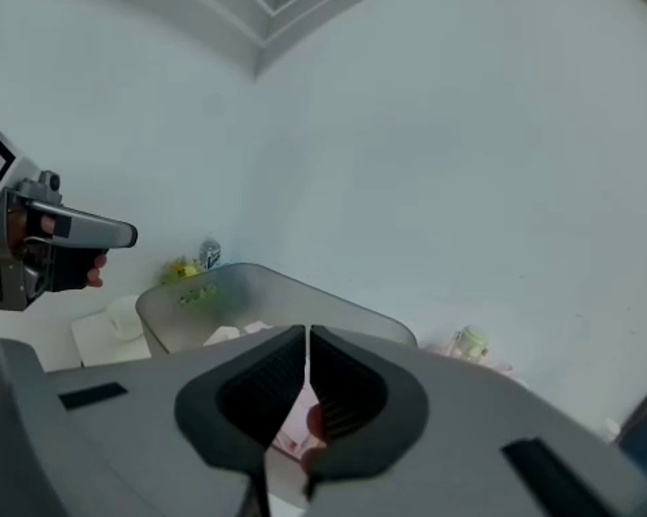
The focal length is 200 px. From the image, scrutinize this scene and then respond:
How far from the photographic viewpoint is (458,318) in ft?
1.772

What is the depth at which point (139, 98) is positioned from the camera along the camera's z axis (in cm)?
32.9

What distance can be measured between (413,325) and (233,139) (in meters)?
0.911

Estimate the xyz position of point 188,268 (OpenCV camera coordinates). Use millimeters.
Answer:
(-439, 44, 590)

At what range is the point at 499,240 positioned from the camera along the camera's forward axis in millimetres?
459

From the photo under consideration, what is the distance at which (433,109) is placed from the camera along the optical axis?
0.439 metres

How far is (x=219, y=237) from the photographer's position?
74.3 centimetres

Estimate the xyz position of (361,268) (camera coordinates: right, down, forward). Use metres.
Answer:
(0.116, 0.031, 0.613)

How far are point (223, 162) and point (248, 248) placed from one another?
347mm

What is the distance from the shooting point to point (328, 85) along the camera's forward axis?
1.695 feet

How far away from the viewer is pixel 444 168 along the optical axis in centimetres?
47.2

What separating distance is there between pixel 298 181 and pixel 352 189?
18.2 centimetres

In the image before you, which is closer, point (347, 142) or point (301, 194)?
point (347, 142)

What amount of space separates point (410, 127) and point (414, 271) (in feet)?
1.334

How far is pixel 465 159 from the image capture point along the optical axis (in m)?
0.445

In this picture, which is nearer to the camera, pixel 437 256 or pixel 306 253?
pixel 437 256
